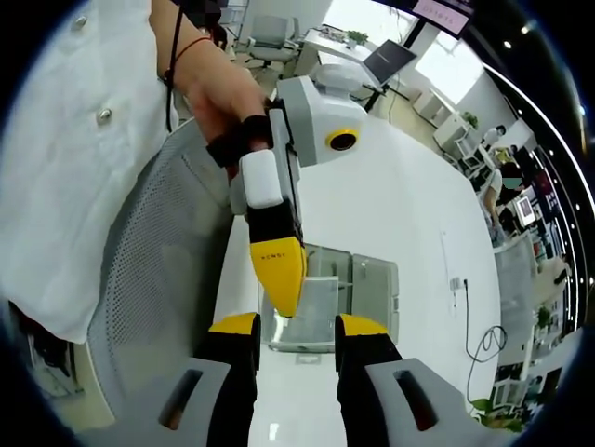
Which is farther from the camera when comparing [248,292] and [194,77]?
[248,292]

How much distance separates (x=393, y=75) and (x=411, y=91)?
15.305ft

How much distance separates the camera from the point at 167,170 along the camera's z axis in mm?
204

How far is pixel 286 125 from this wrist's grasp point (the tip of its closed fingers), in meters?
0.14

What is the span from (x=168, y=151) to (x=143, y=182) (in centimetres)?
5.3

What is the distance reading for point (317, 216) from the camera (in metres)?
0.38

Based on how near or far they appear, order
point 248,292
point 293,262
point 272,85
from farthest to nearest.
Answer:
point 272,85 → point 248,292 → point 293,262

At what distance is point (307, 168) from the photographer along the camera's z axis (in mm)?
432

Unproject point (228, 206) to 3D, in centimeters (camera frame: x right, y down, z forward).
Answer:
(-13.1, -3.9, 34.9)

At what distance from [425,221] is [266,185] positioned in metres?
0.56

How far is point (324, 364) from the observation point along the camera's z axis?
26.7cm

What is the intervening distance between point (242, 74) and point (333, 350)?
1.129ft

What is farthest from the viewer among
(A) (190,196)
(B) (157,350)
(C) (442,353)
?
(C) (442,353)

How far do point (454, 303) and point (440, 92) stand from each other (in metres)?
5.47

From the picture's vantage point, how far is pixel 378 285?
1.085ft

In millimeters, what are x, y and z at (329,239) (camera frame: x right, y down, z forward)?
(59, 23, 370)

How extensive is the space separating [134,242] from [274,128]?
7.63 inches

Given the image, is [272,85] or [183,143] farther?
[272,85]

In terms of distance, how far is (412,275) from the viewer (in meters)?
0.40

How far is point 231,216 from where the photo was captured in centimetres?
35.1

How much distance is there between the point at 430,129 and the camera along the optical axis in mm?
3294

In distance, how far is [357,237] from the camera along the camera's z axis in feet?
1.29

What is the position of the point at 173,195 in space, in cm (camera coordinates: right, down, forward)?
(-16.9, -4.4, 22.4)

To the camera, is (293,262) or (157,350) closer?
(293,262)

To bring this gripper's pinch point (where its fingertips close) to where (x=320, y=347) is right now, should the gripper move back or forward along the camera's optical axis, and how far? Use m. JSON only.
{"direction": "forward", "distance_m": 0.122}

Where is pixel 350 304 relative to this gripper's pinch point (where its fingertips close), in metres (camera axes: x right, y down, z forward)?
(0.077, 0.058, 0.155)

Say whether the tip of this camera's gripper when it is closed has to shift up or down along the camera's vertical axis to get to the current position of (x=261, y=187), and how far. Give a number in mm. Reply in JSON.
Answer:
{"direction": "up", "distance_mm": 84}
